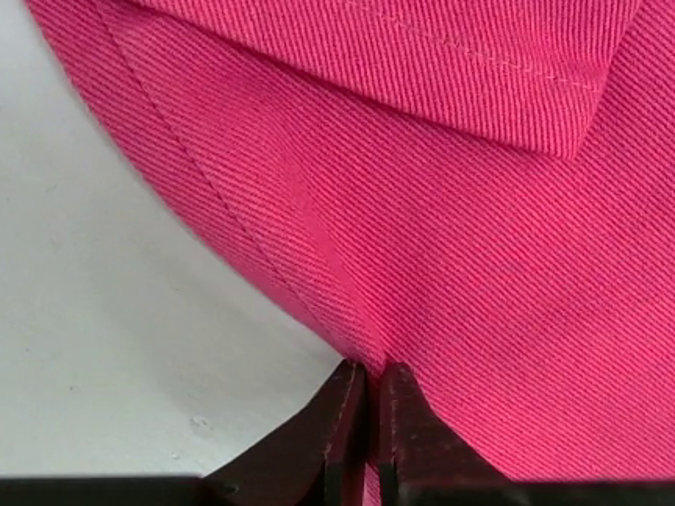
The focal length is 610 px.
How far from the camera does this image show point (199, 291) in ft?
0.490

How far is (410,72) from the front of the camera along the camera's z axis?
14.7cm

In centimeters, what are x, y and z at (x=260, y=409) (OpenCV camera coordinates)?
(-1.9, 3.9, 15.0)

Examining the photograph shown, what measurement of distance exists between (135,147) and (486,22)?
0.087m

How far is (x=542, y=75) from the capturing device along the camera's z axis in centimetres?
14.6

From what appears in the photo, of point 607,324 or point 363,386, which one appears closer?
point 363,386

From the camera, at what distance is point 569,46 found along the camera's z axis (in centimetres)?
14.5

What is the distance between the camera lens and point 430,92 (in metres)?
0.147

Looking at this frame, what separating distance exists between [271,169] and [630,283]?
0.318 ft

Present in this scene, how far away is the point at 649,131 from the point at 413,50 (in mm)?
63

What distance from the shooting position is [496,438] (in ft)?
0.517

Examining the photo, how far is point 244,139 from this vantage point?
15.1 cm

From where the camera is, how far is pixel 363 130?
15.4cm

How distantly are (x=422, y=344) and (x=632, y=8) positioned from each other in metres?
0.095

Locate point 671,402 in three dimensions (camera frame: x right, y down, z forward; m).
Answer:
(0.093, 0.041, 0.159)

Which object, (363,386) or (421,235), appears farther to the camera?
(421,235)

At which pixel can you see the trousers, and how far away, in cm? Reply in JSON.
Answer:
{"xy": [596, 281], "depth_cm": 15.4}
